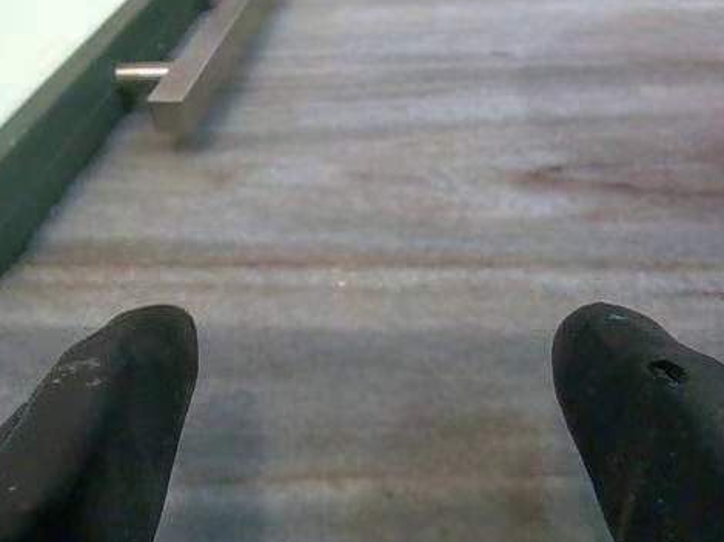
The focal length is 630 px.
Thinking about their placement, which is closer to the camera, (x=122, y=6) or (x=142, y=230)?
(x=142, y=230)

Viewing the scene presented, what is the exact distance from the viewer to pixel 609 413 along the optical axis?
0.086 meters

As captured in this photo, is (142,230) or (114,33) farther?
(114,33)

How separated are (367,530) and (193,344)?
4.3cm

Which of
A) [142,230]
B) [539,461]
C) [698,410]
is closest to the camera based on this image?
[698,410]

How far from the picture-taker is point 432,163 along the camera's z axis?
6.56 inches

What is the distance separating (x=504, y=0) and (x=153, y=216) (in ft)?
0.528

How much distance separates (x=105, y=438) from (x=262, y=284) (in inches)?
2.94

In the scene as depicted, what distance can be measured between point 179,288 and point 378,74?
103 mm

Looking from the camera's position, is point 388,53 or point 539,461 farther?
point 388,53

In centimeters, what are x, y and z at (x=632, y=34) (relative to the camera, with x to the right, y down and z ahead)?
(9.0, -7.9, 21.5)

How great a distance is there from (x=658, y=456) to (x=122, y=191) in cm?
13.9

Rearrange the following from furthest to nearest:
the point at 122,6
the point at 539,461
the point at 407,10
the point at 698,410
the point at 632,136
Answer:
1. the point at 407,10
2. the point at 122,6
3. the point at 632,136
4. the point at 539,461
5. the point at 698,410

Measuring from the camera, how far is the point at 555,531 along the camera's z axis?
99mm

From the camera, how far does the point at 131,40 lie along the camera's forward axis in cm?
19.1

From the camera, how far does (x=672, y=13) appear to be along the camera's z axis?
22.6 cm

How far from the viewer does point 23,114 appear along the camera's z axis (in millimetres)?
151

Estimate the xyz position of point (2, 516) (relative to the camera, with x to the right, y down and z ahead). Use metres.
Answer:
(-0.033, 0.022, 0.054)

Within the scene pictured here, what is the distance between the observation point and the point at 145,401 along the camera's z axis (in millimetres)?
79

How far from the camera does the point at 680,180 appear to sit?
0.520 feet

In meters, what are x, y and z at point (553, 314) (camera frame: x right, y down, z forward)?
(0.039, 0.009, 0.129)

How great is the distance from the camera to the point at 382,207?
15.5 centimetres

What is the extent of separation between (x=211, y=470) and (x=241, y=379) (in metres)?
0.019
